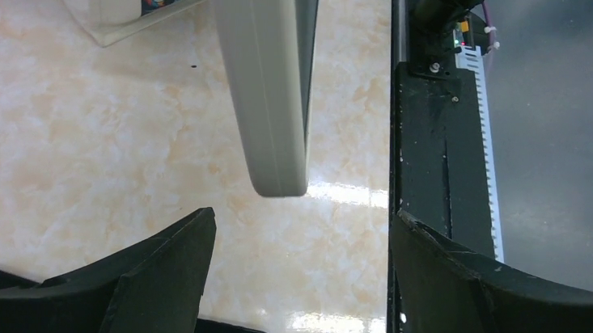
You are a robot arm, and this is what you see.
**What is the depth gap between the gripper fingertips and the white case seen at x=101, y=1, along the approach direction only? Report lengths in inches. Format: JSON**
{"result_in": 12.0}

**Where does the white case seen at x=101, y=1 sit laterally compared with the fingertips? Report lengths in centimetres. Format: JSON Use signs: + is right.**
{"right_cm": -21.6}

